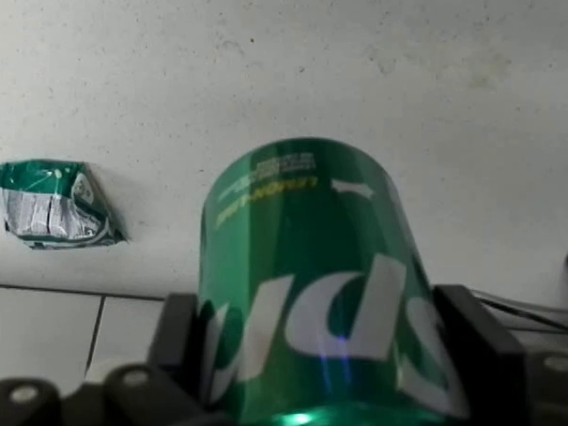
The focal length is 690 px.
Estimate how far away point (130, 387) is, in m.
0.118
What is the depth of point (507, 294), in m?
0.820
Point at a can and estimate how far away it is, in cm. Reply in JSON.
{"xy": [329, 373], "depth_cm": 12.3}
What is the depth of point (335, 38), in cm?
62.9
